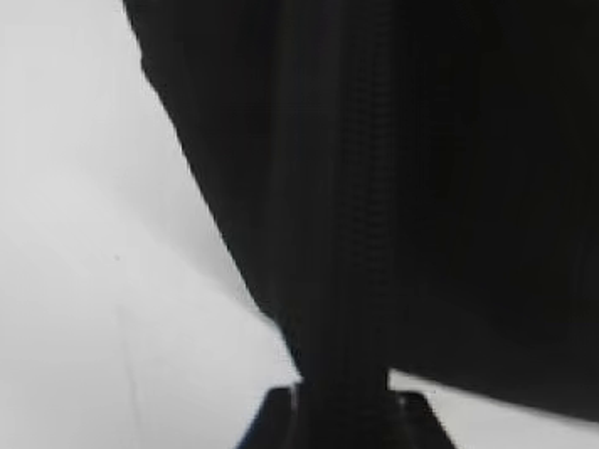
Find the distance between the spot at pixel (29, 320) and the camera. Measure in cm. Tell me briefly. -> It's roughly 37.3cm from the lens.
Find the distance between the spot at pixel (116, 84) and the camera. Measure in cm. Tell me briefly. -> It's roughly 41.3cm from the lens.
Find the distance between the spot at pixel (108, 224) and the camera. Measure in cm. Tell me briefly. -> It's roughly 37.9cm from the lens.
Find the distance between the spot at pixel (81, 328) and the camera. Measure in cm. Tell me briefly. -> It's roughly 36.3cm from the lens.
